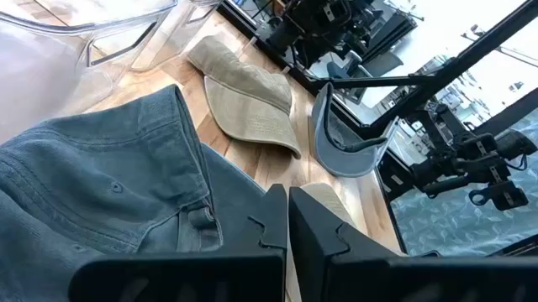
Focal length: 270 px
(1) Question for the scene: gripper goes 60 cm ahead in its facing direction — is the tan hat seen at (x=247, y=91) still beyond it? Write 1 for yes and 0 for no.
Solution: 0
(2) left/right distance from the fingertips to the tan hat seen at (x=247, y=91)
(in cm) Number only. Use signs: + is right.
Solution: -4.8
